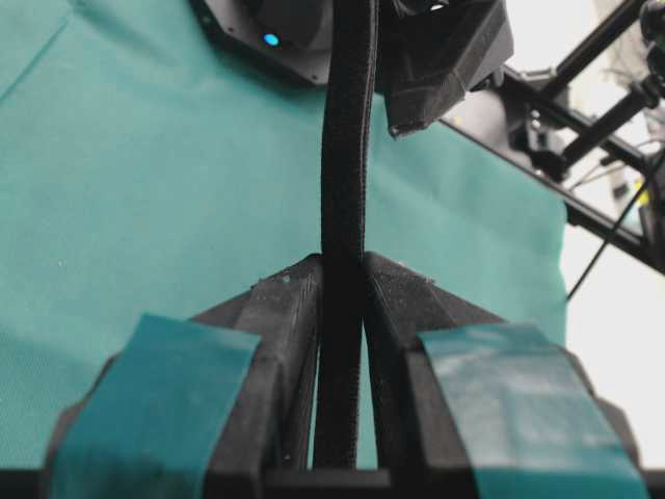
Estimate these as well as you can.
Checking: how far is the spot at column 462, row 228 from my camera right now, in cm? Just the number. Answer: 62.9
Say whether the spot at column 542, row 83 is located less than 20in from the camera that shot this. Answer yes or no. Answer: no
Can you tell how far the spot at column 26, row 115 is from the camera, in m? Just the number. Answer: 0.440
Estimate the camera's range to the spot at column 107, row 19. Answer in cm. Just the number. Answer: 52.0
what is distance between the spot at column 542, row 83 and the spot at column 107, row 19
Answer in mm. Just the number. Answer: 564
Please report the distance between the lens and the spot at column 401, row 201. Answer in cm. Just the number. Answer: 60.2
